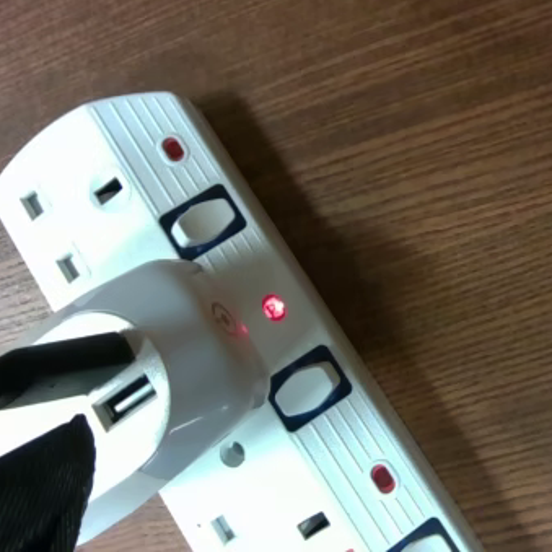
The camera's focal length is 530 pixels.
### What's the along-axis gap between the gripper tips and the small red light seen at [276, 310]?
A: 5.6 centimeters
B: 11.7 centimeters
A

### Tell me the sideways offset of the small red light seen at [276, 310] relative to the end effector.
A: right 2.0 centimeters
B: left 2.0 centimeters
B

